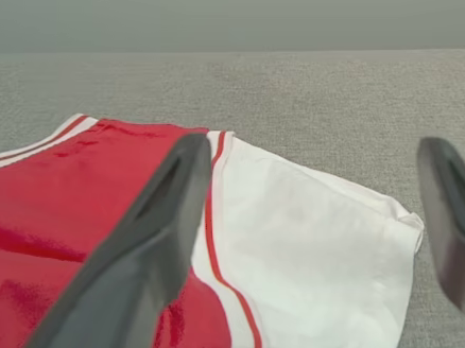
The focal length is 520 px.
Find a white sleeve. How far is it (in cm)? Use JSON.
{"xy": [317, 238], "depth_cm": 23.8}
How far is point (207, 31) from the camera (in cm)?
60.7
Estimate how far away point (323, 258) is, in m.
0.23
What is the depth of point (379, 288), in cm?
22.3
